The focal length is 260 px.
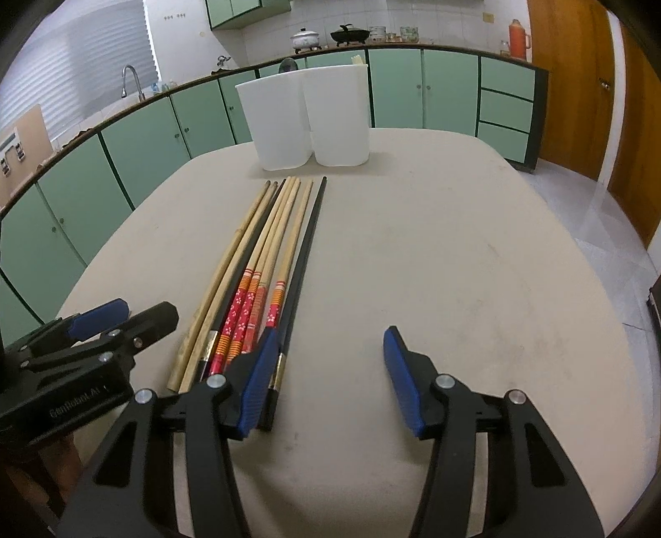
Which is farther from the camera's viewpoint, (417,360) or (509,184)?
(509,184)

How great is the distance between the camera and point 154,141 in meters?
1.084

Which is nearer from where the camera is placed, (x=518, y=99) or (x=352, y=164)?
(x=352, y=164)

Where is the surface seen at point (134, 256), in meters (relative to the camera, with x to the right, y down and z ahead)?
(-0.219, -0.015, 0.224)

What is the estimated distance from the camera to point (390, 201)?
0.724 feet

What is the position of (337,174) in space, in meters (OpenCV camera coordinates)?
(0.008, -0.104, 0.271)

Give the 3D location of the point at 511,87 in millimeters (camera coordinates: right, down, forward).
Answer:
(1103, -1109, 956)

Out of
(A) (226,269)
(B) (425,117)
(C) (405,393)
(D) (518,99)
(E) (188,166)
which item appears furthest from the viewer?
(B) (425,117)

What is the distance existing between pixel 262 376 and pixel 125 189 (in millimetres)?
1542

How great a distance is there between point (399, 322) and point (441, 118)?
174.1 centimetres

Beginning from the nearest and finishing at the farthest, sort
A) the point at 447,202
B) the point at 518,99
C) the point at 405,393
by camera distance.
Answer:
the point at 405,393 → the point at 447,202 → the point at 518,99

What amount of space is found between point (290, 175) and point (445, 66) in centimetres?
157.6

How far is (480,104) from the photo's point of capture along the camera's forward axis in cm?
115.3

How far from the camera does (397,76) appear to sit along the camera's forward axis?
1.274 m

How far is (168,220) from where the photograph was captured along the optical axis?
26.5 centimetres

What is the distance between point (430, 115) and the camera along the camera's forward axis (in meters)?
1.382

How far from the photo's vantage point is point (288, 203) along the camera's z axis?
0.233 m

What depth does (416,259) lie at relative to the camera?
166 millimetres

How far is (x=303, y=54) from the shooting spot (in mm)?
1375

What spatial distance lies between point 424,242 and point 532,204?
15.0cm

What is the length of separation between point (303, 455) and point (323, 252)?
132mm

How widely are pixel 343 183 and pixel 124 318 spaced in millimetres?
242

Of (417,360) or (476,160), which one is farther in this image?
(476,160)
